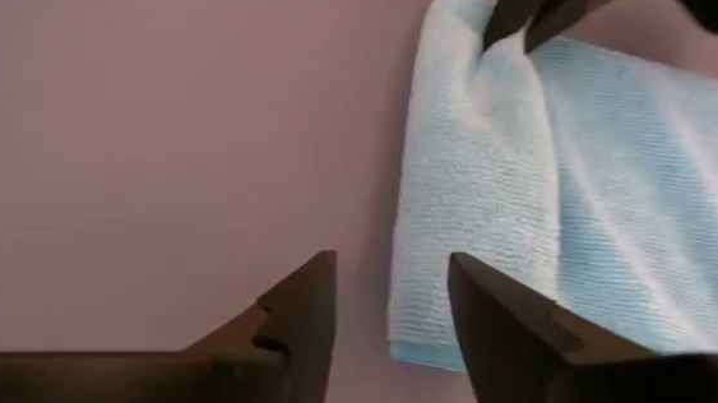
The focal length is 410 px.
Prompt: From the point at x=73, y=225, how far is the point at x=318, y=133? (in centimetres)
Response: 10.0 centimetres

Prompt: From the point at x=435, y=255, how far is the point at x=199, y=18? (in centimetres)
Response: 14.7 centimetres

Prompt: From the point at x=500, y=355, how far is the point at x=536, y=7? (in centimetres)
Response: 15.5 centimetres

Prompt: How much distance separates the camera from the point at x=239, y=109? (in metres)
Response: 0.177 metres

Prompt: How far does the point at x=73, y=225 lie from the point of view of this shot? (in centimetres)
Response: 14.5 centimetres

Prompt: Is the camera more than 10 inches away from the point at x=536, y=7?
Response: no

